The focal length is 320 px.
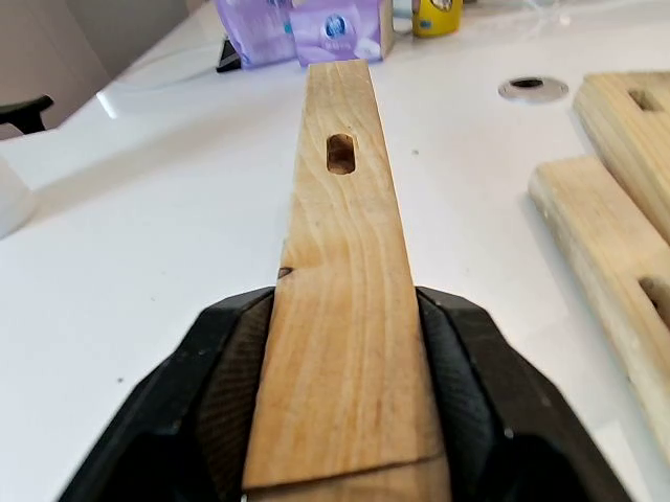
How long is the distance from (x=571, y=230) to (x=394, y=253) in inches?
4.35

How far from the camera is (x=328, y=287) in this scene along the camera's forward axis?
9.1cm

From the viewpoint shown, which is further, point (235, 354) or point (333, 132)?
point (333, 132)

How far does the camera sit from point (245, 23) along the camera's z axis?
43.3 cm

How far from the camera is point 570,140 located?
0.772 feet

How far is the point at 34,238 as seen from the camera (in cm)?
25.1

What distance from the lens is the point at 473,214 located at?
0.193 metres

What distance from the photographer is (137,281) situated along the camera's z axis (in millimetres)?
200

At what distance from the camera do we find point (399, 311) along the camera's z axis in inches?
3.35

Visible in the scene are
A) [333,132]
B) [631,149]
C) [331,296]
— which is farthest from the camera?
[631,149]

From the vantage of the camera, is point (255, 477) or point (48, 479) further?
point (48, 479)

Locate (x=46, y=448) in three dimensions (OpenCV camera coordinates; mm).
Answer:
(-130, 77, 137)

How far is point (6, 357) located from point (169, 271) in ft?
0.312

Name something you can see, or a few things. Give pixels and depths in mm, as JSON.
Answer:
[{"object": "slotted leg", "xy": [337, 208], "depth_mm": 110}]

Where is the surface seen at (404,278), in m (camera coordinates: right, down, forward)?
(0.018, 0.001, 0.092)

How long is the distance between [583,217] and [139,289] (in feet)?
0.818

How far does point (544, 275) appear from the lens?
159 mm

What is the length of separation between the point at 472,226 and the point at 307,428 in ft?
0.517
